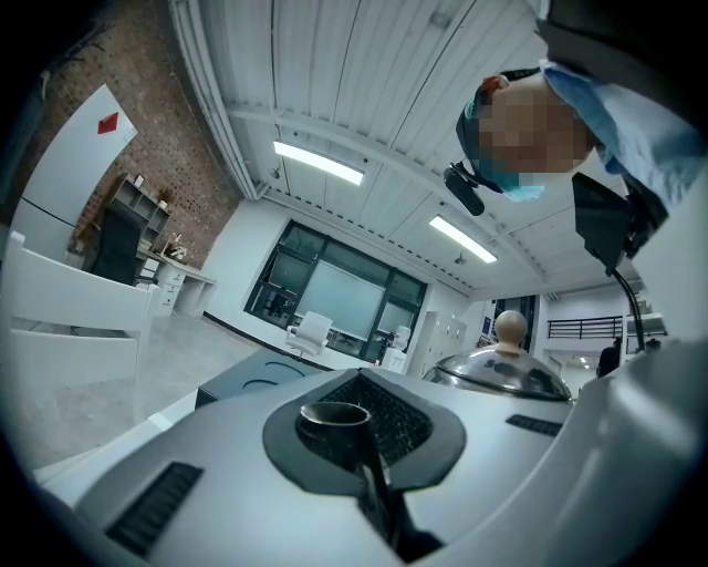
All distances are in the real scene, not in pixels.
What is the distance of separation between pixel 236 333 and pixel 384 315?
296.4 cm

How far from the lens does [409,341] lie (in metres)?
3.51

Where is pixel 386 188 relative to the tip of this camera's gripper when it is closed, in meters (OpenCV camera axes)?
(0.393, -1.425, 2.038)

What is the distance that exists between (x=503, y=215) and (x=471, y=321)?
2968 mm

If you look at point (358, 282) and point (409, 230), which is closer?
point (409, 230)

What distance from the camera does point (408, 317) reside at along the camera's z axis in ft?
12.29

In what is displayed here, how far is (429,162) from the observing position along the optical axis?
1.51 meters

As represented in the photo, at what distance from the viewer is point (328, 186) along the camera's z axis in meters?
2.51

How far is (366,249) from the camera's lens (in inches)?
141.45

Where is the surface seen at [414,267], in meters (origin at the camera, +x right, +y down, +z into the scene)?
(1.235, -0.422, 3.575)

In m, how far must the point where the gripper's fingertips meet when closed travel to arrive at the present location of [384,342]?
3.62

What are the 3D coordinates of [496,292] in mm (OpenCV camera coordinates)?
(3041, 137, 3104)

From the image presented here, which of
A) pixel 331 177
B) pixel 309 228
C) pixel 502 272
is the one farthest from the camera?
pixel 309 228

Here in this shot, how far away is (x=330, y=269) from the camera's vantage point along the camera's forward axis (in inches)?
136.07

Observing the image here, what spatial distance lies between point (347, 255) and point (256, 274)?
189.7 centimetres

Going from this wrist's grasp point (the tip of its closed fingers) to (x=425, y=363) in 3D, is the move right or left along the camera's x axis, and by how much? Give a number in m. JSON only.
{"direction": "right", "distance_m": 1.233}

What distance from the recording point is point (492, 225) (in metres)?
1.74

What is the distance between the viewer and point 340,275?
3496mm

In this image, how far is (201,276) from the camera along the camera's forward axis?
6.801 feet

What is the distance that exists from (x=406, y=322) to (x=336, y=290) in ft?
5.68

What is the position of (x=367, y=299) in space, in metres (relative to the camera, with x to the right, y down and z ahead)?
(0.210, 0.276, 3.560)

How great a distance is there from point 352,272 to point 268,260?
1750 mm

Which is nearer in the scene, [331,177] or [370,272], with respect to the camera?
[331,177]

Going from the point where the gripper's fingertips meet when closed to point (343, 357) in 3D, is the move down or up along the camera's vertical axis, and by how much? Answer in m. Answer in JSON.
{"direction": "down", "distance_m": 1.301}

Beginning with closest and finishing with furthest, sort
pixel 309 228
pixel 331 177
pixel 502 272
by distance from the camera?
pixel 331 177 → pixel 502 272 → pixel 309 228

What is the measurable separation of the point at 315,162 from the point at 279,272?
2.23m

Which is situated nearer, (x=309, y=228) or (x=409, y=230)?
(x=409, y=230)
